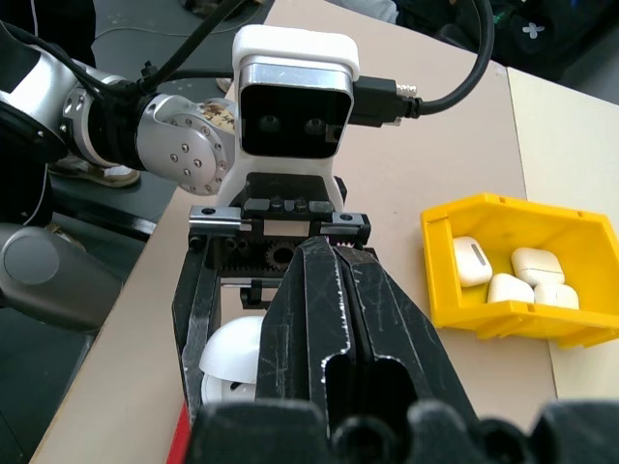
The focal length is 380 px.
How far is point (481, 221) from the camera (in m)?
0.35
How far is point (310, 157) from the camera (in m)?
0.16
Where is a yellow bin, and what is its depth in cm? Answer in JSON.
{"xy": [506, 224], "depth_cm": 35.3}
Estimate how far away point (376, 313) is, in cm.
6.6
